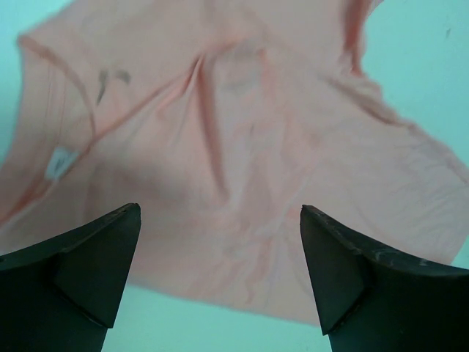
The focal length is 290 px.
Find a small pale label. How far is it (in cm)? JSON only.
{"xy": [58, 162], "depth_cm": 23.4}
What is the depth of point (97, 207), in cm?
25.4
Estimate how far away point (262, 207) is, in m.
0.320
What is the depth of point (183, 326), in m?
0.321
